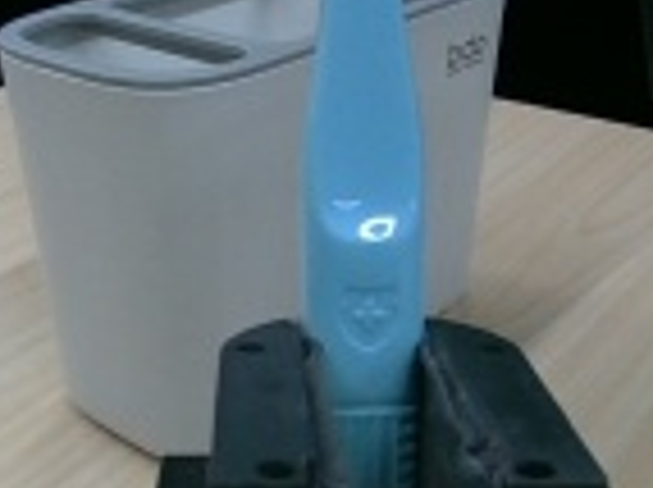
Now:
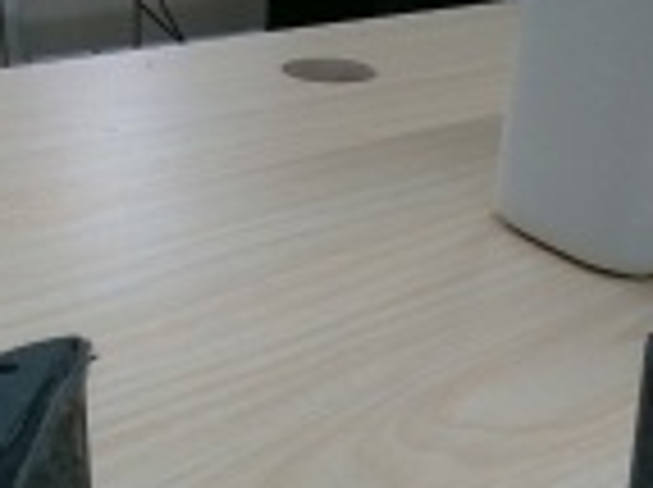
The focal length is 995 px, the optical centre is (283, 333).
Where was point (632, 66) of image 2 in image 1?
[142, 264]
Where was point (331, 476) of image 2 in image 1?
out of view
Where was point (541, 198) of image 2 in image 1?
[99, 390]
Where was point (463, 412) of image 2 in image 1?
out of view
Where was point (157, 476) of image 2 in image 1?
out of view
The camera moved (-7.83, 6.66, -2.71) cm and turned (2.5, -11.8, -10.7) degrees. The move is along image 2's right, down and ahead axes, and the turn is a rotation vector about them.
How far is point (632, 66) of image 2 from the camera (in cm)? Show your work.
Match in image 1: (142, 264)
Lens distortion: small
Corrected for the turn = (142, 264) rotated by (-2.5, 11.8, 10.7) degrees = (358, 302)
Shift in x = 358 − 632 = -274 px
Pixels from centre = 358 − 283 = 75 px
Depth = (focal length × move right − pixels from centre × move ahead) ÷ shift = (995 × (-7.83) − 75 × (-2.71)) ÷ (-274) = (-7790.85 − (-203.25)) ÷ (-274) = -7587.6 ÷ (-274) = 27.7 cm
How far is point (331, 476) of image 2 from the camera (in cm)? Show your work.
Match in image 1: out of view, so can't triangulate
Estimated depth ≈ 21.2 cm
